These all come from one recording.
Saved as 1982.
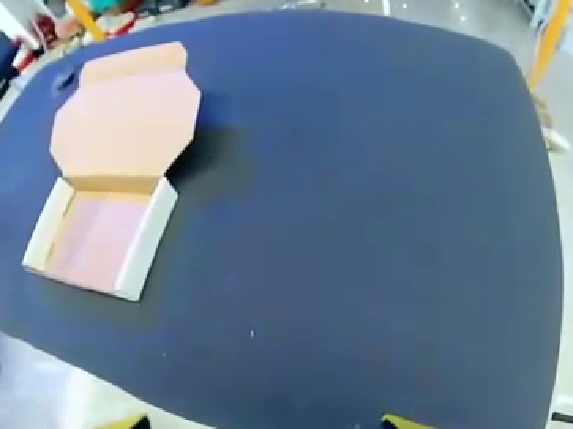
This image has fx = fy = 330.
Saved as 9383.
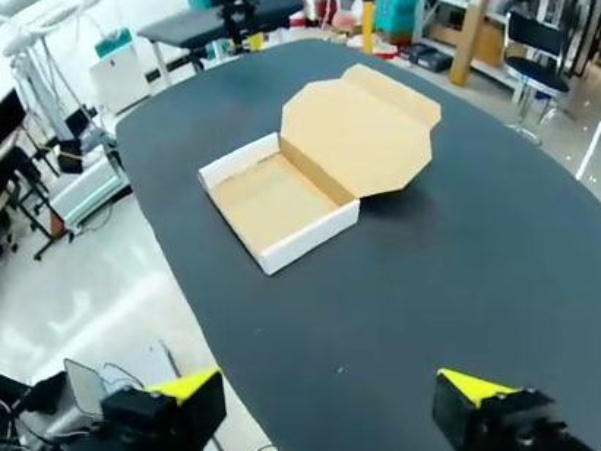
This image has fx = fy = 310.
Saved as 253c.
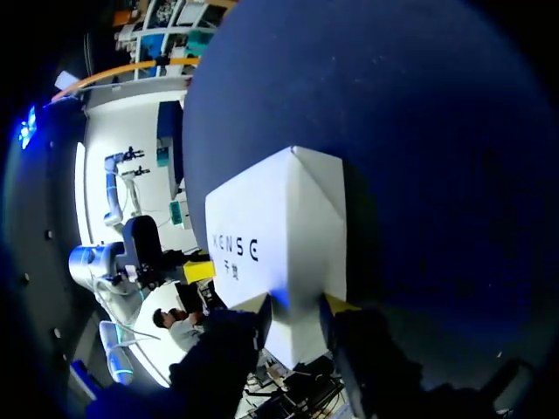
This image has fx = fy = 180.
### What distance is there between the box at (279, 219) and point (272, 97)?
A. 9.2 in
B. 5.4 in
B.

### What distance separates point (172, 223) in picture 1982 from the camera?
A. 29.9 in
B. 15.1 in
B.

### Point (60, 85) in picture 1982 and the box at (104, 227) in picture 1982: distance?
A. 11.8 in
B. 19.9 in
B.

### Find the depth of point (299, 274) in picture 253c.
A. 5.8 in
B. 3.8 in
B.

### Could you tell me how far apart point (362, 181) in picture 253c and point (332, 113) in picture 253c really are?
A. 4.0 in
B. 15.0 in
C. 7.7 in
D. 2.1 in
D.

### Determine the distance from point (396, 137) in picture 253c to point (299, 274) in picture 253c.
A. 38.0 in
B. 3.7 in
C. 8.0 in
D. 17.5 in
B.

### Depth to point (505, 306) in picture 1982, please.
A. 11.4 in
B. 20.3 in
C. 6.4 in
A.

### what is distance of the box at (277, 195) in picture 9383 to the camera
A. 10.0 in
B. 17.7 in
B.

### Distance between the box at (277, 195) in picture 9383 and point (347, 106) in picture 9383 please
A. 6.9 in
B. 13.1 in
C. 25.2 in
A.

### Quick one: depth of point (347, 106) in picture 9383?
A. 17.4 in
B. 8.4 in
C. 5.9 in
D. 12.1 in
A.

